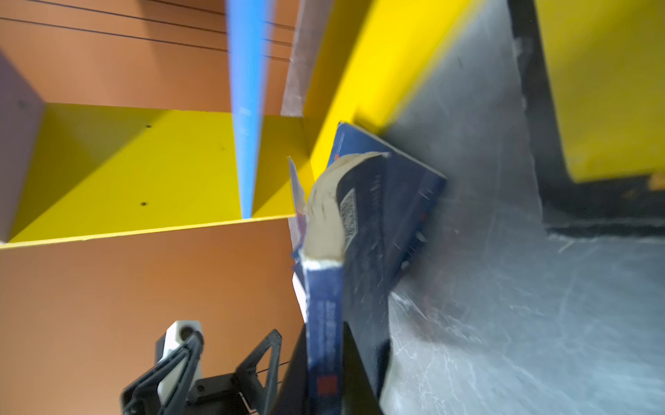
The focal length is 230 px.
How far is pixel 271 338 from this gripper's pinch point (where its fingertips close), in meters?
0.207

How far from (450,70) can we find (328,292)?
0.181 meters

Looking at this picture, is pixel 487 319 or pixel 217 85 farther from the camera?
pixel 217 85

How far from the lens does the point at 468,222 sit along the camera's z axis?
0.167 meters

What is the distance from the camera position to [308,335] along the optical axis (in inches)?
2.53

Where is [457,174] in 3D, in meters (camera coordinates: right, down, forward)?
(0.098, -0.018, 0.172)

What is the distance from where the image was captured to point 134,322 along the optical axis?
0.566m

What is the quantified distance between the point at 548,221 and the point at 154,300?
29.93 inches

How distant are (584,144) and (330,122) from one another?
0.275 metres

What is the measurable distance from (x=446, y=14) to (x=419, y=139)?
83 mm

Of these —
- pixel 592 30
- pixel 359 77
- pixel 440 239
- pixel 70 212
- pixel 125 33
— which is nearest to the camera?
pixel 592 30

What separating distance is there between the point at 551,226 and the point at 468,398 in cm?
14.4

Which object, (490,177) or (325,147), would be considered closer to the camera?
(490,177)

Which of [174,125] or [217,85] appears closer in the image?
[174,125]

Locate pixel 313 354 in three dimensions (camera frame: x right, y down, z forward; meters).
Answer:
(-0.003, 0.040, 0.065)

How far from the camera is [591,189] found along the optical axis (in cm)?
9.8

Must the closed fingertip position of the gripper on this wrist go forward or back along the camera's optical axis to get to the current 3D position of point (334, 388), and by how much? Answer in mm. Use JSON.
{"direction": "back", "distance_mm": 28}

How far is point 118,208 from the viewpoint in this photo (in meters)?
0.306

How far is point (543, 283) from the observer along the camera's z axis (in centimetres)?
12.9

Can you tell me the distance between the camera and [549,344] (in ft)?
0.420

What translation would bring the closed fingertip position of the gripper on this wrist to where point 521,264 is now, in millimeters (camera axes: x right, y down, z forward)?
(118, -15, 44)

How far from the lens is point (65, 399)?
18.95 inches

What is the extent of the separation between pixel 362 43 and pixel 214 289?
64.9cm

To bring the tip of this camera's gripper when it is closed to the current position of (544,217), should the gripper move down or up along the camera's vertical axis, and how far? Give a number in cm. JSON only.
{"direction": "up", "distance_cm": 4.3}

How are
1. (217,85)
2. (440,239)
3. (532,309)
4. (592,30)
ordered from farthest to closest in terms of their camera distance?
(217,85) > (440,239) > (532,309) > (592,30)

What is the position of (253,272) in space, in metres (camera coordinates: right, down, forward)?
(-0.212, 0.197, 0.689)

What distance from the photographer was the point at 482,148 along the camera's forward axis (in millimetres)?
154
